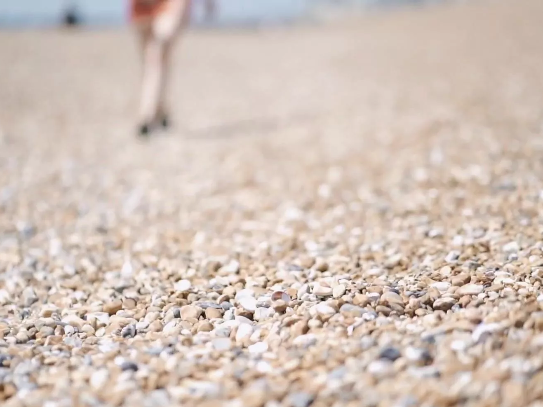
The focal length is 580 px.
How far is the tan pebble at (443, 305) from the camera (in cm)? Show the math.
Edges: (433, 302), (454, 305)
Physical size ≈ 10.6 cm
Size in pixels = sqrt((454 - 433)^2 + (305 - 302)^2) = 21 px
Distance = focal length * physical size / size in pixels = 580 * 10.6 / 21 = 292.8 cm
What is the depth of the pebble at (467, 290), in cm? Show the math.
Edges: (455, 291), (483, 289)
Physical size ≈ 15.0 cm
Size in pixels = sqrt((483 - 455)^2 + (291 - 289)^2) = 28 px
Distance = focal length * physical size / size in pixels = 580 * 15.0 / 28 = 310.7 cm
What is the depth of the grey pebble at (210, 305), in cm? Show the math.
Edges: (197, 305), (220, 304)
Physical size ≈ 12.6 cm
Size in pixels = sqrt((220 - 197)^2 + (305 - 304)^2) = 23 px
Distance = focal length * physical size / size in pixels = 580 * 12.6 / 23 = 317.7 cm
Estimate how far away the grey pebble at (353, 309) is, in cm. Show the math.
Edges: (340, 306), (366, 312)
Physical size ≈ 13.2 cm
Size in pixels = sqrt((366 - 340)^2 + (312 - 306)^2) = 27 px
Distance = focal length * physical size / size in pixels = 580 * 13.2 / 27 = 283.6 cm
